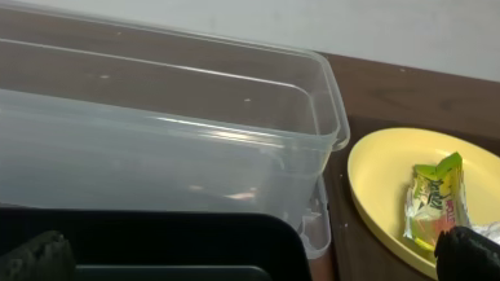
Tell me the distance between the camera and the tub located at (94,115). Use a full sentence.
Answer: The tub located at (94,115) lies at roughly 241 millimetres from the camera.
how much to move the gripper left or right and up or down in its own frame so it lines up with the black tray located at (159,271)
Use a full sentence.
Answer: The alignment correction needed for the black tray located at (159,271) in gripper coordinates is 59 millimetres to the left and 143 millimetres down.
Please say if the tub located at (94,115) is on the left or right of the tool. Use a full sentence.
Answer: To center on the tub located at (94,115), the arm must translate left.
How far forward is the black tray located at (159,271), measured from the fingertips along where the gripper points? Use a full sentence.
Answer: In the pointing direction, the distance still to close between the jaws and the black tray located at (159,271) is 123 millimetres.
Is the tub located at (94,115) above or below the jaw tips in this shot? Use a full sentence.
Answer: In the shot, the tub located at (94,115) is above the jaw tips.
